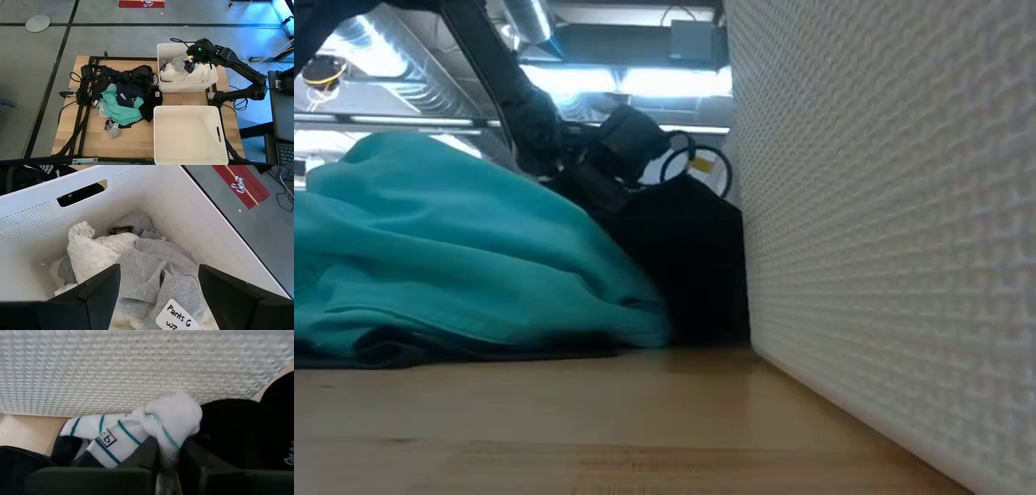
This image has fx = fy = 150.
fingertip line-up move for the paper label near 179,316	0.03 metres to the right, 0.10 metres down
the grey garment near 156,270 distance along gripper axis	0.10 metres
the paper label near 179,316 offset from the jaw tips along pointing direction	0.05 metres
